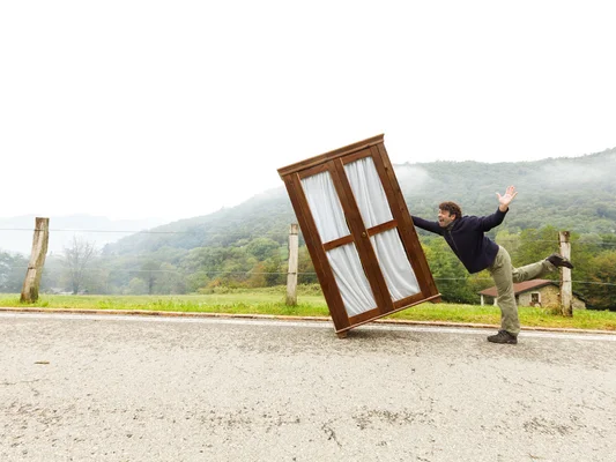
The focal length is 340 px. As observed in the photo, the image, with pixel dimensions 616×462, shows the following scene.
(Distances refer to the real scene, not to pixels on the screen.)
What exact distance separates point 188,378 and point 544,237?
6463 centimetres

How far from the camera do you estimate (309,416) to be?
7.12 feet

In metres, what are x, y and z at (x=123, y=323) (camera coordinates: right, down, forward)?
(-2.43, 1.23, 4.57)

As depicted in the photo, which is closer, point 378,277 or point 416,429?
point 416,429

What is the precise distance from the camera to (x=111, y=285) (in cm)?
6733

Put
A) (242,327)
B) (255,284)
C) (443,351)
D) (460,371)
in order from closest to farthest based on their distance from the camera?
(460,371), (443,351), (242,327), (255,284)

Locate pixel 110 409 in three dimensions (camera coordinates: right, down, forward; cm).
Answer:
(-130, 118, 228)

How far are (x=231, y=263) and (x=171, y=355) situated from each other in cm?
5443

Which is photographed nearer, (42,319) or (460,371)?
(460,371)

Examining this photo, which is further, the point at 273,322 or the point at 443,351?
the point at 273,322

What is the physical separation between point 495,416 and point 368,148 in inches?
118

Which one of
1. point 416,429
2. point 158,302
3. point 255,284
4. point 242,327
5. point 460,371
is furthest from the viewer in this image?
point 255,284

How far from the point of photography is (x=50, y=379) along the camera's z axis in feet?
9.05

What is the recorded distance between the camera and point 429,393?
2.49m

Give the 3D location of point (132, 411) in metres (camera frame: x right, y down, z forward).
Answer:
(-1.14, 1.18, 2.25)

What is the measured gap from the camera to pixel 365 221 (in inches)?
162

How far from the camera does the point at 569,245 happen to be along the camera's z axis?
5679 mm

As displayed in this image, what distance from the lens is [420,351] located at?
3439mm

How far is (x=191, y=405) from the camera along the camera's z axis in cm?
232

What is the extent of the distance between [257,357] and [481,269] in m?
2.72

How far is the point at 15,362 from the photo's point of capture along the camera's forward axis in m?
3.14

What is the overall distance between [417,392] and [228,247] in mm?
65579

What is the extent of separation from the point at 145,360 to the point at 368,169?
3.12 metres
